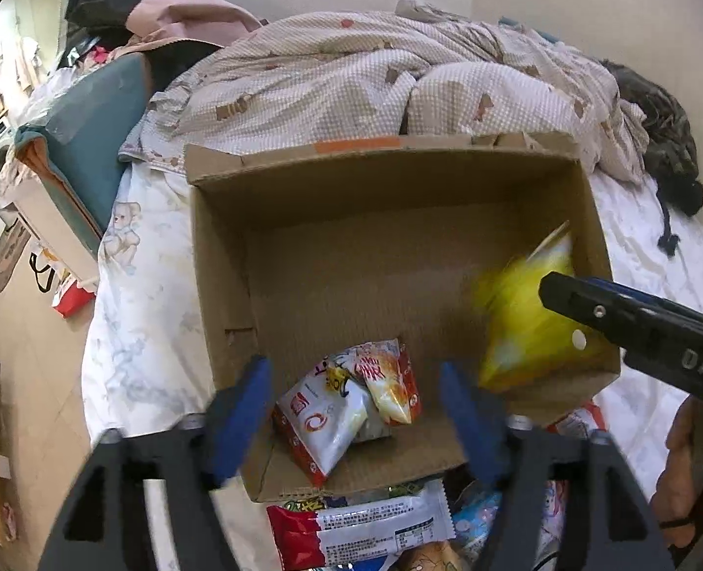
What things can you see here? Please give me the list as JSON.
["cardboard box", "snack packets", "blurry yellow packet", "crumpled checked bedding", "white patterned sheet", "black and blue gripper fingers", "black bar-shaped tool", "part of a hand"]
How far would I have to move to get from the crumpled checked quilt at 352,82 to the open cardboard box at 215,274 in a straight line?
14.9 inches
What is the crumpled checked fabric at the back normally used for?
It looks like bedding, which is normally used to keep someone warm while they sleep.
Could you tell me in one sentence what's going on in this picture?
A gripper is held over an open cardboard box on a bed, with snack packets in and in front of the box and a blurry yellow packet at its right side.
Please report the distance between the lens and the open cardboard box at 215,274.
6.3 inches
